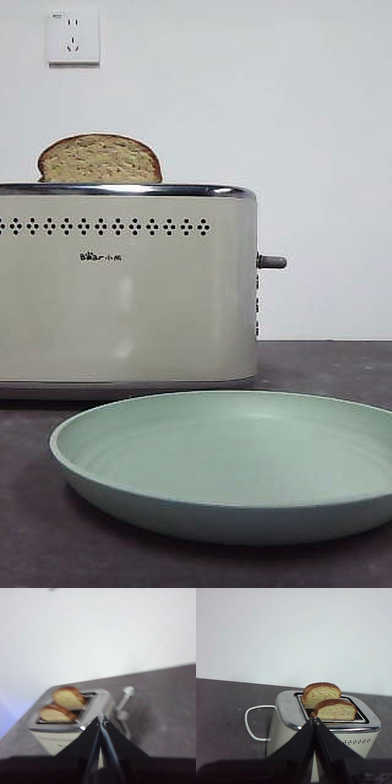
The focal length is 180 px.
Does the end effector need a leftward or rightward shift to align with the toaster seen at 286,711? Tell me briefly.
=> Looks like left.
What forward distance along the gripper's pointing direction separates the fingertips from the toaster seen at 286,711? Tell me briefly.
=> The toaster seen at 286,711: 237 millimetres.
